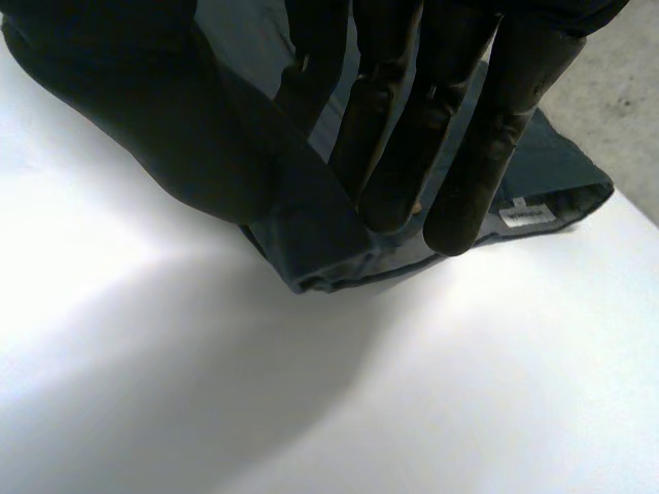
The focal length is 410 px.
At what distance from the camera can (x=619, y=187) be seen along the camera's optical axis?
540 millimetres

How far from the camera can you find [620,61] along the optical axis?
1.672 feet

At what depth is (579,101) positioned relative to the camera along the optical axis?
0.55 m

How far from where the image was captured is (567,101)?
1.839ft

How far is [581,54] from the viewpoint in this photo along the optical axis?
1.758ft

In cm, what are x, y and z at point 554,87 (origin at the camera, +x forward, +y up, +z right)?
(56.7, 22.0, 32.3)

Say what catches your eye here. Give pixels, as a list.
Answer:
- white label [523, 213]
- hem [340, 261]

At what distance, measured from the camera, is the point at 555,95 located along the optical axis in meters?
0.57

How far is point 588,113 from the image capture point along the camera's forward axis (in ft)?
1.79

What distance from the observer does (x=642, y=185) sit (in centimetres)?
52.4
